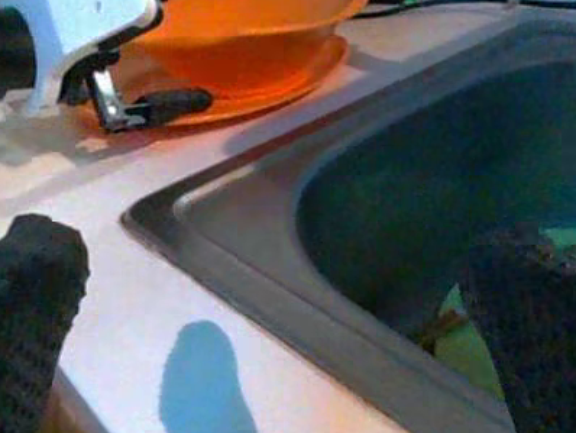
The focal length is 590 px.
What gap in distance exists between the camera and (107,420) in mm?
195

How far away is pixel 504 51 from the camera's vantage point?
461 millimetres

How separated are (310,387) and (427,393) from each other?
0.123 ft

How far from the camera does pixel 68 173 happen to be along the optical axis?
0.36 meters

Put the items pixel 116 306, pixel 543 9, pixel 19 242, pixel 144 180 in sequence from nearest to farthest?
pixel 19 242, pixel 116 306, pixel 144 180, pixel 543 9

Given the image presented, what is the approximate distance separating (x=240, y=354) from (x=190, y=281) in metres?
0.05

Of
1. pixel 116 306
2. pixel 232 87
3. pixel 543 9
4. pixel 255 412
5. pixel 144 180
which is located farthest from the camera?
pixel 543 9

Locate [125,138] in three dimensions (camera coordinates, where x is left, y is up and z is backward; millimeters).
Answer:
(114, 54, -393)

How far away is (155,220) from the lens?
0.29 metres

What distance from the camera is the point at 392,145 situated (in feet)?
1.26

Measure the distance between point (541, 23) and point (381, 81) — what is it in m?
0.17

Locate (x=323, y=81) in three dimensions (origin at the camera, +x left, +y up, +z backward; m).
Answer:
(-0.026, 0.102, -0.439)

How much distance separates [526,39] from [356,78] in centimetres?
14.5

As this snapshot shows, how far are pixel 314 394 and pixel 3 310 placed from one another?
0.458 ft

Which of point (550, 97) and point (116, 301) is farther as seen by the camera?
point (550, 97)

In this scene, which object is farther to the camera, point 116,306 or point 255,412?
point 116,306

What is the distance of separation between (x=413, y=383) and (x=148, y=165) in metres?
0.22

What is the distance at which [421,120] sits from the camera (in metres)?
0.40

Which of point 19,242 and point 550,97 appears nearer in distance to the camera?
point 19,242

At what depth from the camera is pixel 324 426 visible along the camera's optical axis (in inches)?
7.25

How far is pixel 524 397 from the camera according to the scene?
90 millimetres

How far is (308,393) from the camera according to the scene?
19.5cm

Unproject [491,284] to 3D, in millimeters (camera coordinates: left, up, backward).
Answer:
(-32, -11, -96)
